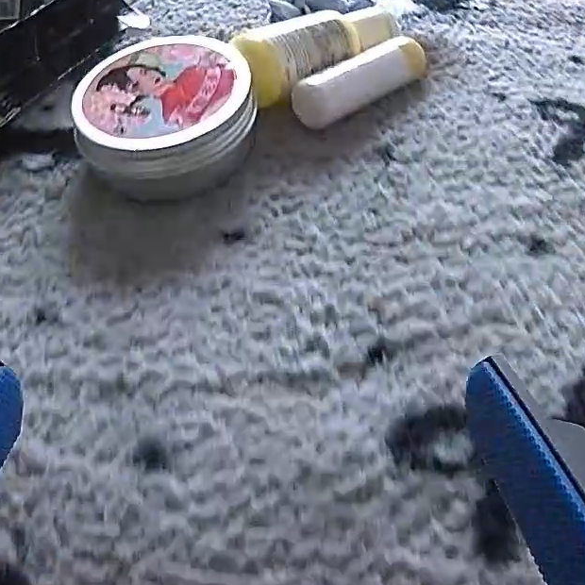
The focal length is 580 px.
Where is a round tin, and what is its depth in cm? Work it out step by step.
Position in the image: (163, 115)
Edges: (75, 131), (255, 105)
Apparent size = √((255 - 75)² + (131 - 105)²) = 182 px
True size ≈ 6.4 cm
Depth = focal length · true size / apparent size = 580 · 6.4 / 182 = 20.4 cm
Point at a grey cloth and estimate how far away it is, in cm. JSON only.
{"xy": [242, 579], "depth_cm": 11.4}
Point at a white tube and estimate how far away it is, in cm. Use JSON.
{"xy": [342, 90], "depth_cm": 21.7}
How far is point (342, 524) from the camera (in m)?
0.120
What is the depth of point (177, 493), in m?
0.129
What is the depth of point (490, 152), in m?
0.200
